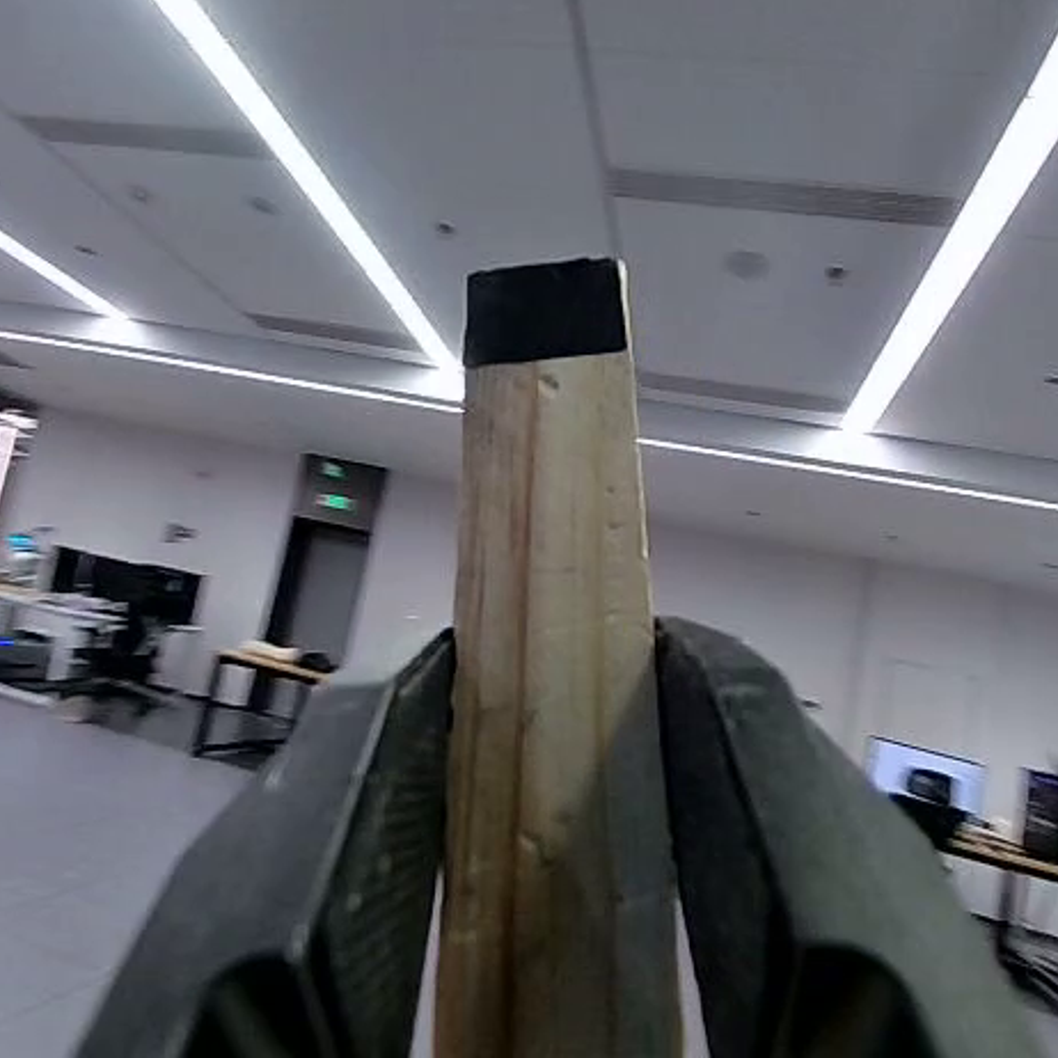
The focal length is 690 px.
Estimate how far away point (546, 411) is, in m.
0.103
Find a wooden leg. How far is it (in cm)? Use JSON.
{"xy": [557, 965], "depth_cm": 7.9}
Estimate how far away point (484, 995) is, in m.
0.079
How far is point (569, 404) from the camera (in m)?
0.104
